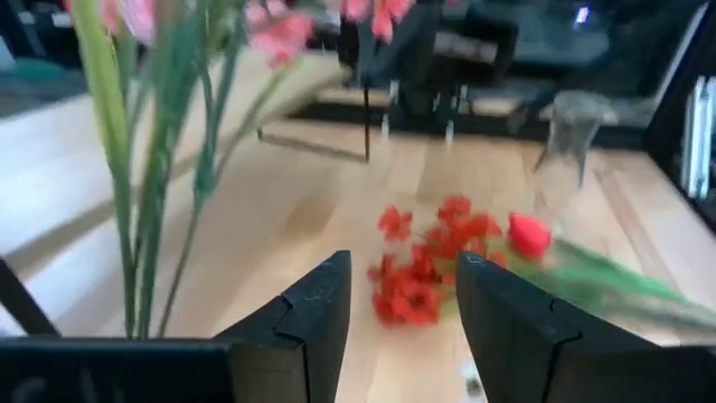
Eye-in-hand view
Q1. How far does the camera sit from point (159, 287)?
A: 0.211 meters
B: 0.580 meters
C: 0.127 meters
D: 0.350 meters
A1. D

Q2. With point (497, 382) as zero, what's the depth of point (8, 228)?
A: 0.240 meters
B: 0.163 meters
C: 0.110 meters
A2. C

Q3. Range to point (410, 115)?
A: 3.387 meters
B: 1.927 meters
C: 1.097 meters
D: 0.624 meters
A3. D

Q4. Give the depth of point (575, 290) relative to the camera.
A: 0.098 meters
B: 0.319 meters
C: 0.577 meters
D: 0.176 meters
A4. B

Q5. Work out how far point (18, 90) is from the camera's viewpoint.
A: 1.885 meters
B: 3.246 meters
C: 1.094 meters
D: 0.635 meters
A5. B

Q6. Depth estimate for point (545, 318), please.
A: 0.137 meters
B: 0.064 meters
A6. B

